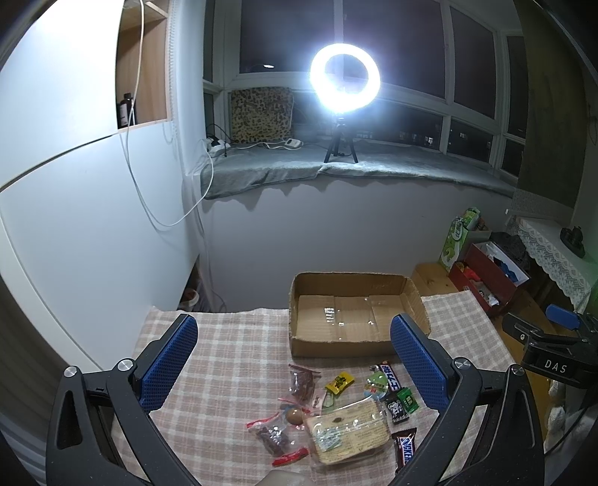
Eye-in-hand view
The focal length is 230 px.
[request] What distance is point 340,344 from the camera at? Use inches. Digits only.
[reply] 13.4
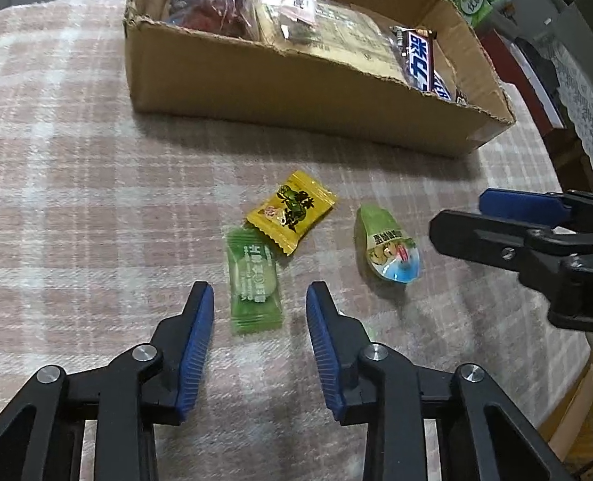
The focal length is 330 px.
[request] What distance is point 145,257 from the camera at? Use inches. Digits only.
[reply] 5.3
